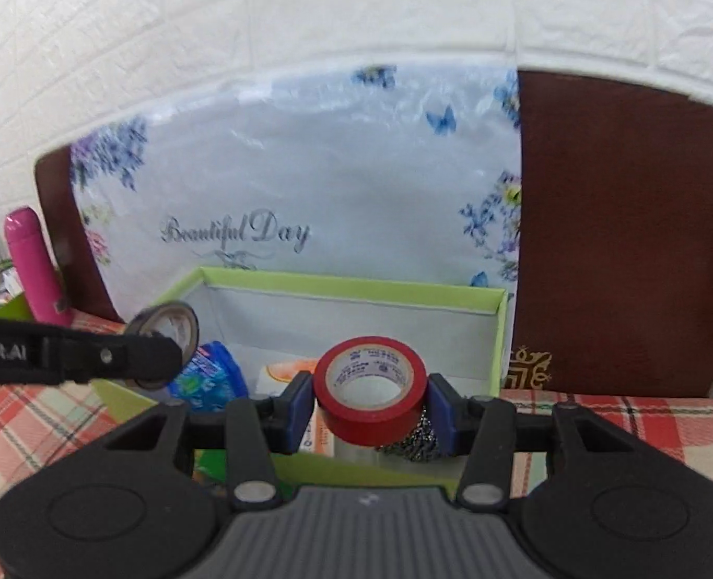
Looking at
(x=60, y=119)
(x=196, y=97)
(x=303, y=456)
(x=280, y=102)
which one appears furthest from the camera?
(x=60, y=119)

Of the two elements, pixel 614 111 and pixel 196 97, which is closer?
pixel 614 111

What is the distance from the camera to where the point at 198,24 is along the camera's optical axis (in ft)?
0.861

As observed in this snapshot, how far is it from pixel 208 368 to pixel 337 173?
17.2 cm

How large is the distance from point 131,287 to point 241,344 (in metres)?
0.168

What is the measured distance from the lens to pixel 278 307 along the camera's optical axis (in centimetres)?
33.6

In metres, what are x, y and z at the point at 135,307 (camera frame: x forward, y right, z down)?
(0.435, -0.280, 0.022)

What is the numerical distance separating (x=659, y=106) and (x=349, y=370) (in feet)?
0.794

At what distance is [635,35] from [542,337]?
235 millimetres

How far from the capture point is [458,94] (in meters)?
0.213

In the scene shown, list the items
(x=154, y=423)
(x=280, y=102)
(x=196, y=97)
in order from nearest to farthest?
(x=154, y=423) < (x=280, y=102) < (x=196, y=97)

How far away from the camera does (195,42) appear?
10.68 inches

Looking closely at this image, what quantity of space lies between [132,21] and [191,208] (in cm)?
22.1

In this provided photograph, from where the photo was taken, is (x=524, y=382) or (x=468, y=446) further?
(x=524, y=382)

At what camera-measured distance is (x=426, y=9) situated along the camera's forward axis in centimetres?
21.0

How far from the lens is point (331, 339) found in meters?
0.327

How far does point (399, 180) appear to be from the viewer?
0.253 m

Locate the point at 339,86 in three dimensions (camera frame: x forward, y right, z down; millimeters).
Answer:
(236, -12, -136)

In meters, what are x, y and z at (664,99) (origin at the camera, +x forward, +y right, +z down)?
(0.164, 0.192, -0.120)

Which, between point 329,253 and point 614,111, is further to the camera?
point 329,253

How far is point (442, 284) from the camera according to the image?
27.3cm

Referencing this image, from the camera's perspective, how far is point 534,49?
200 mm

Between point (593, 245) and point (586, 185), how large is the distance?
42 mm
